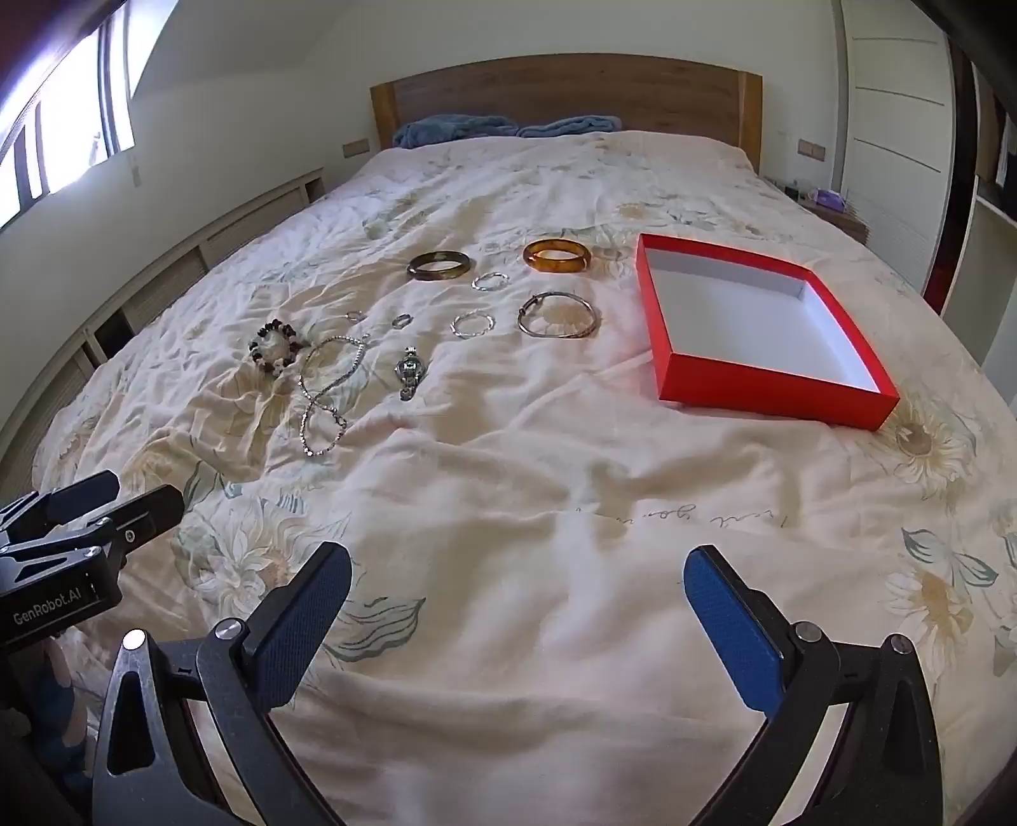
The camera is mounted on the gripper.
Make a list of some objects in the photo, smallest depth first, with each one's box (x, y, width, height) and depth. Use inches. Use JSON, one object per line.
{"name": "red box", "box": [637, 234, 262, 196], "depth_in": 11.8}
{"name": "black beaded bracelet", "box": [249, 318, 57, 59], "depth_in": 12.6}
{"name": "amber bangle", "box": [523, 238, 68, 35], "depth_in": 15.1}
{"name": "amber bangle", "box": [407, 250, 66, 31], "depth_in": 16.7}
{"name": "blue towel", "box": [393, 114, 229, 35], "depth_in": 45.9}

